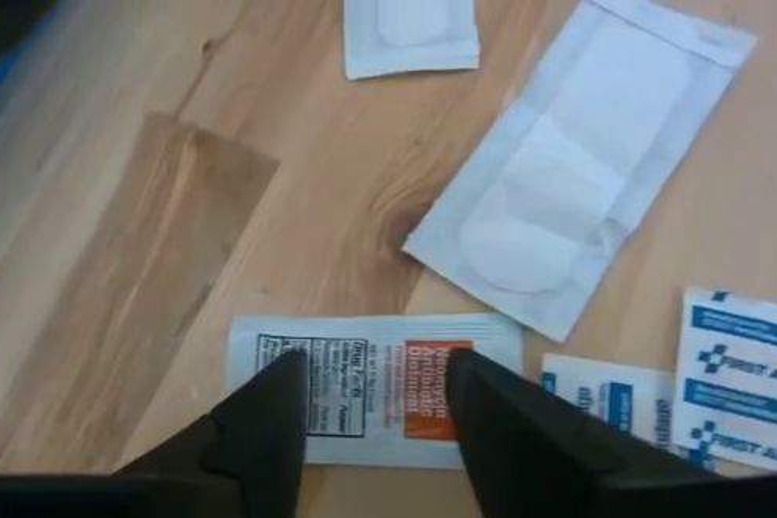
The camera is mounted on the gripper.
To centre the plain white packet at <532, 218> by trimming the frame, which side should I trim, left or right? left
If one person said the plain white packet at <532, 218> is left of the long white packet at <380, 421> and another said the long white packet at <380, 421> is left of the plain white packet at <532, 218>, which claim would be wrong, the second claim or the first claim? the first claim
If the screen darkens row by row starting at the top, which of the long white packet at <380, 421> or the plain white packet at <532, 218> goes dark first? the plain white packet
